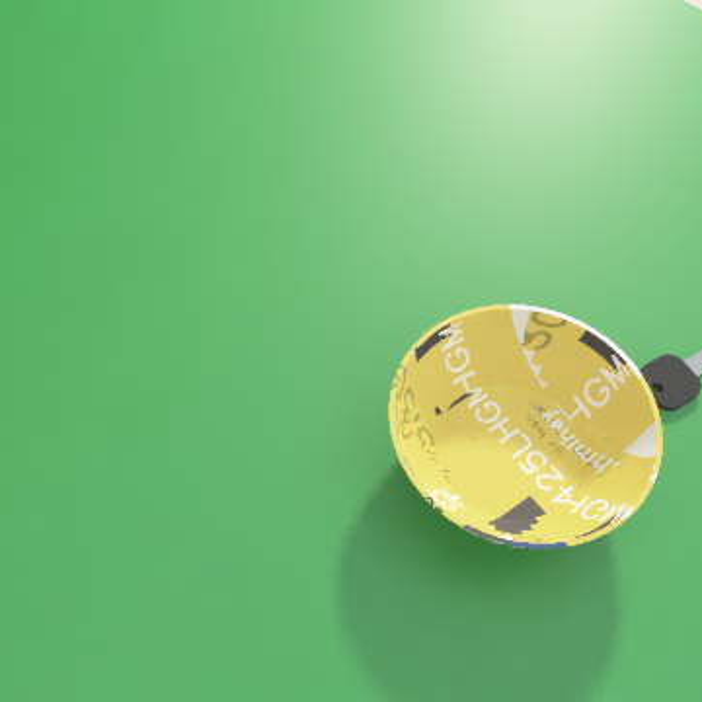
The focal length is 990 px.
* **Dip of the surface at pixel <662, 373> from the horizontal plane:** 1 degree
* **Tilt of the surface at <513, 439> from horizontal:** 0 degrees
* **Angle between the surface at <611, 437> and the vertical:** 39 degrees
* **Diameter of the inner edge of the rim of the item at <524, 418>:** 0.087 m
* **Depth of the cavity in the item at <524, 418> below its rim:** 0.025 m
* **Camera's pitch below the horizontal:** 60 degrees
